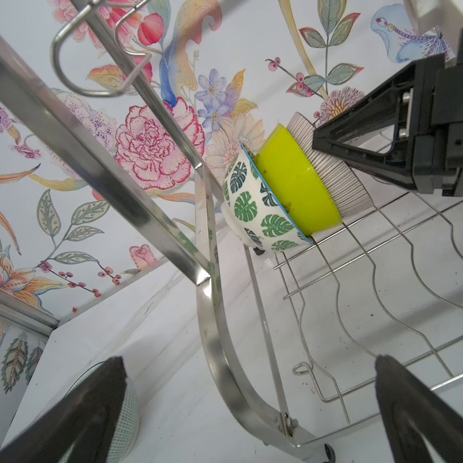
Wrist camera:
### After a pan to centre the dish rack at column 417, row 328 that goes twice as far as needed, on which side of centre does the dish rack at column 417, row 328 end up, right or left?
Left

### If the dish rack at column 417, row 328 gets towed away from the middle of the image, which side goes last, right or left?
Left

